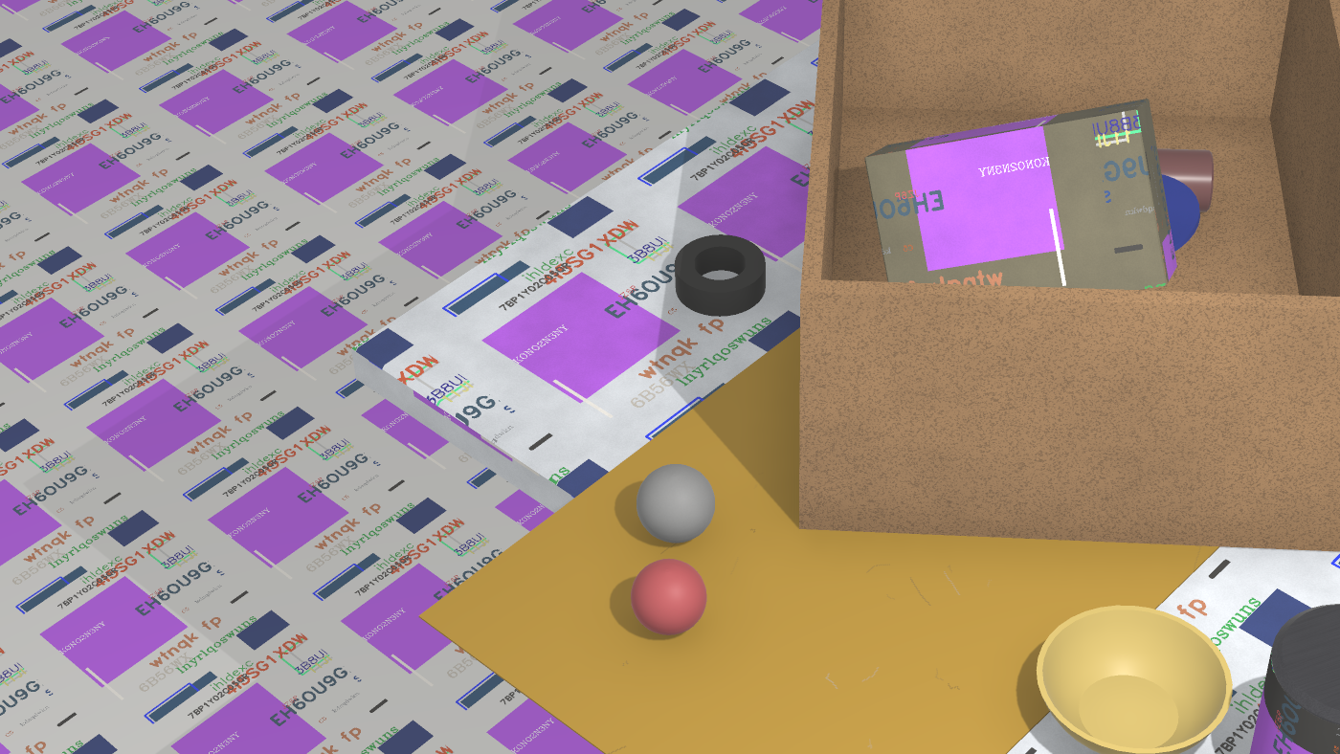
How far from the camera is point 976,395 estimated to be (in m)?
1.212

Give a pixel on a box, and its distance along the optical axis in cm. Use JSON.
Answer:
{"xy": [1028, 204], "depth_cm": 129.9}

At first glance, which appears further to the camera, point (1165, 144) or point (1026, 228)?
point (1165, 144)

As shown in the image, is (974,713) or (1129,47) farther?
(1129,47)

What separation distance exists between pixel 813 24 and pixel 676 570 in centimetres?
159.4

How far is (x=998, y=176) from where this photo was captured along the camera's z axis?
4.267ft

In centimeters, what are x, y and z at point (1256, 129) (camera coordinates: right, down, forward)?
(38.3, -16.2, 154.0)

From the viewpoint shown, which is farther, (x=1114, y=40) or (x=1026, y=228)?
(x=1114, y=40)

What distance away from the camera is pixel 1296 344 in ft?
3.838

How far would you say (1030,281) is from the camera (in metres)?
1.308

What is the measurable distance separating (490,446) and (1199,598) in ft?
1.335

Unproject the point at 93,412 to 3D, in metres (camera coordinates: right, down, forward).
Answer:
(-0.555, 0.035, 2.268)

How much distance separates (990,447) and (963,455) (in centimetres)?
1.5

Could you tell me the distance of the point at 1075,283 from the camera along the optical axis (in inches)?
51.20

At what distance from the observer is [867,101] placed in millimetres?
1569

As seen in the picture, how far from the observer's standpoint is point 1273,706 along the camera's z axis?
1076mm

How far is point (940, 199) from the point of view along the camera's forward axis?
4.307 ft

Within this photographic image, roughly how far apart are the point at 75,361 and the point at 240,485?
0.261 m
